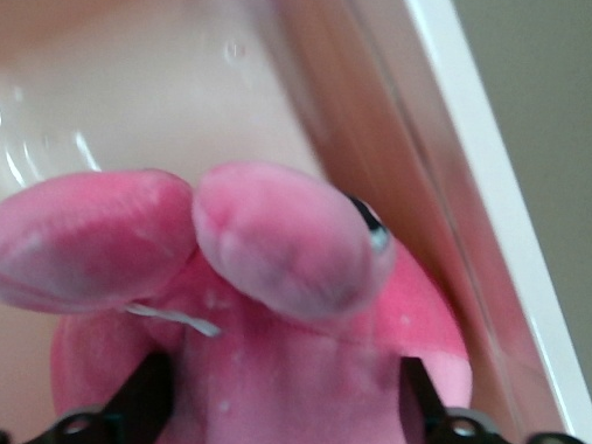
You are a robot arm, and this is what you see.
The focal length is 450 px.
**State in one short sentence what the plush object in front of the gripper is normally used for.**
It is used for playing with or cuddling.

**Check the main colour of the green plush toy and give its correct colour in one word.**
Pink

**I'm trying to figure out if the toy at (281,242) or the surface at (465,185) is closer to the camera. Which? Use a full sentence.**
Checking the toy at (281,242) against the surface at (465,185), the one with less depth is the toy at (281,242).

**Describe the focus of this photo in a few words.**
Soft and slightly blurry

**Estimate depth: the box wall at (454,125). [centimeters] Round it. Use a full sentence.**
The box wall at (454,125) sits 14 centimeters from the camera.

